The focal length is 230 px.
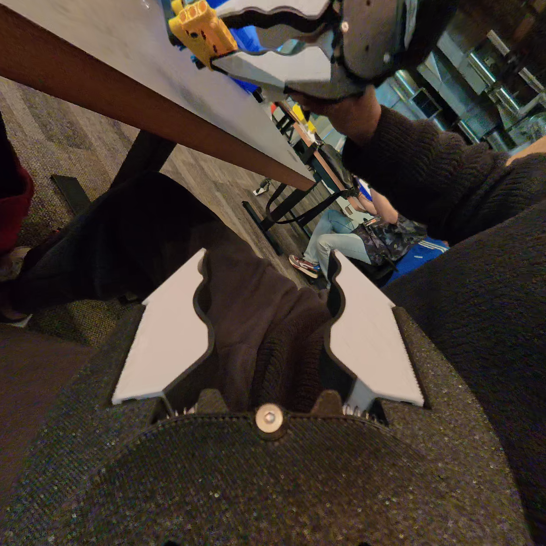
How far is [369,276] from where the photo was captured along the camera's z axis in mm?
2101

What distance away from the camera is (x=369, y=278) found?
6.888 feet

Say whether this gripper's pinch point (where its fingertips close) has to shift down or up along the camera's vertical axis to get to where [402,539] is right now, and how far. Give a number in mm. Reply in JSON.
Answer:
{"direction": "down", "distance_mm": 58}

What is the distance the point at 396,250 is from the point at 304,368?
6.240 ft

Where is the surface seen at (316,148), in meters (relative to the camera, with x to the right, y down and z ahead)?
(0.297, -0.849, 1.559)

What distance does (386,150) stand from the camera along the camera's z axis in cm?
30.3

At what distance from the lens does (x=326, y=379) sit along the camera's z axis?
76 mm

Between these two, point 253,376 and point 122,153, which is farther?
point 122,153

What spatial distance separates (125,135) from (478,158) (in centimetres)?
166.3

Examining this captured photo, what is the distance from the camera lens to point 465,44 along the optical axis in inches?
127.23

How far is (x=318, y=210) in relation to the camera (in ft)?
8.705

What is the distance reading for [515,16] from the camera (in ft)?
8.909

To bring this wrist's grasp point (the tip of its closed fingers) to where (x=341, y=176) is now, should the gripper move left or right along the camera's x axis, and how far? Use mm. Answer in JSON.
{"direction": "right", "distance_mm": 448}

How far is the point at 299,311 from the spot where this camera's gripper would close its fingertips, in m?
0.170

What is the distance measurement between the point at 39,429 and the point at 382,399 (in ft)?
0.649

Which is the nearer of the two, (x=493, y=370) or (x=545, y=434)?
(x=545, y=434)

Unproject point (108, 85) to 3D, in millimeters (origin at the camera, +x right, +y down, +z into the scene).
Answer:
(-103, -118, 144)

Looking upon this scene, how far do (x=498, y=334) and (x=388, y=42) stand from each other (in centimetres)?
25.2

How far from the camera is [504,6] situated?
273.0 centimetres

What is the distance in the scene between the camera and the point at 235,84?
0.472 meters

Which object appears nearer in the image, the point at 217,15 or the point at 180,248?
the point at 217,15

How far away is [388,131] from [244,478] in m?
0.367

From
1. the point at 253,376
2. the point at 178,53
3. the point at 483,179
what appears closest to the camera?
the point at 253,376

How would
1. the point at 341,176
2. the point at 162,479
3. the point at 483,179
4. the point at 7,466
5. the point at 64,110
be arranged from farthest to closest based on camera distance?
1. the point at 341,176
2. the point at 64,110
3. the point at 483,179
4. the point at 7,466
5. the point at 162,479

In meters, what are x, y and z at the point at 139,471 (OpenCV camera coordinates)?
(-0.026, 0.038, 0.044)

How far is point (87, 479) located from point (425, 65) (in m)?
6.113

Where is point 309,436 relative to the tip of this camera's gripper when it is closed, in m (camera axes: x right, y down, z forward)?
(0.008, 0.049, -0.104)
